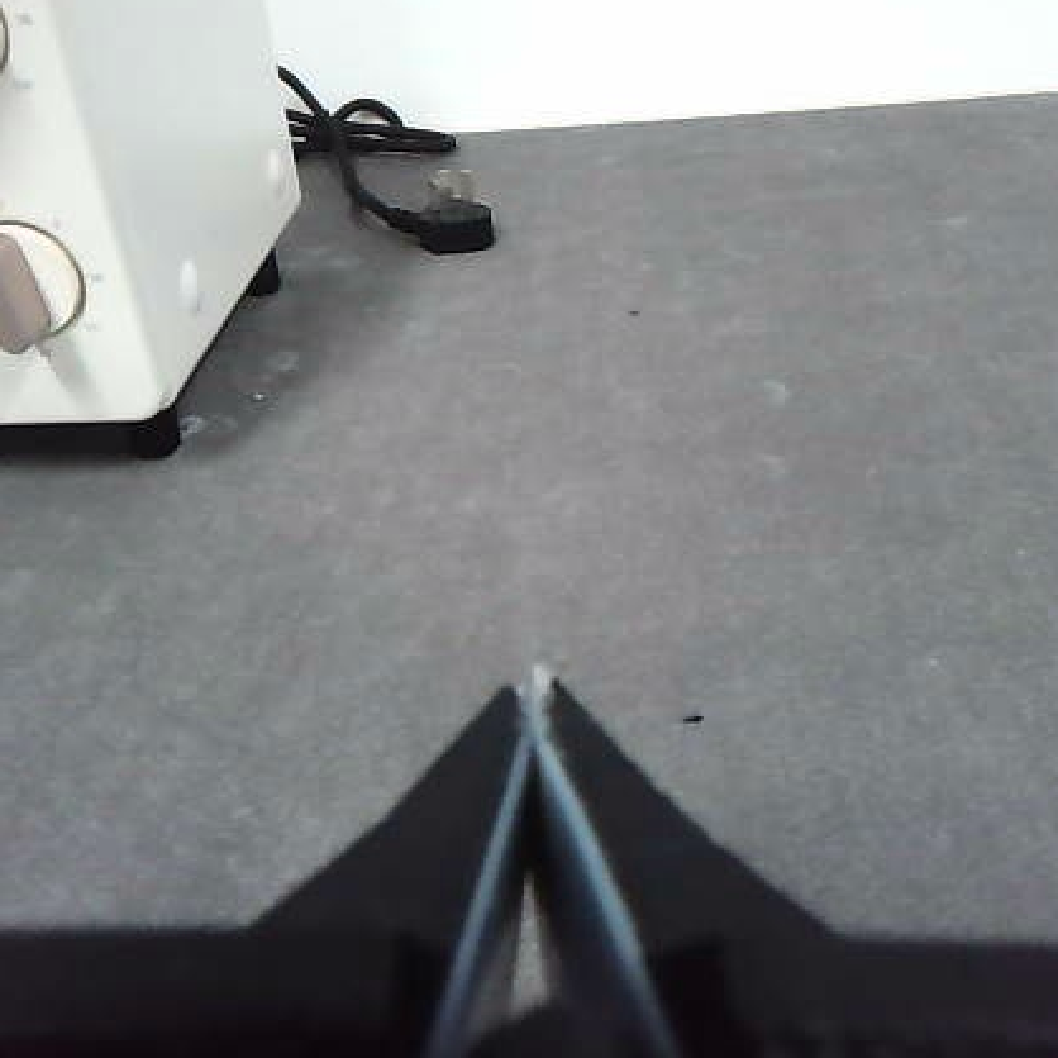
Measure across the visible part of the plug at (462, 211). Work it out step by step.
Actual size ≈ 3.3 cm
Edge pixels: (423, 211), (489, 211)
Apparent size = 489 - 423 = 66 px
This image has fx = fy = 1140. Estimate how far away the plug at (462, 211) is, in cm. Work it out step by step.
Distance from the camera = focal length * actual size / apparent size = 1140 * 3.3 / 66 = 57.0 cm
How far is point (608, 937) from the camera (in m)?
0.084
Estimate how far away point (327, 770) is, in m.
0.282
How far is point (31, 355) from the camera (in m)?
0.364
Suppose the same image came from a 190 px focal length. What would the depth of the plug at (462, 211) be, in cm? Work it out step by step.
Distance from the camera = focal length * actual size / apparent size = 190 * 3.3 / 66 = 9.5 cm
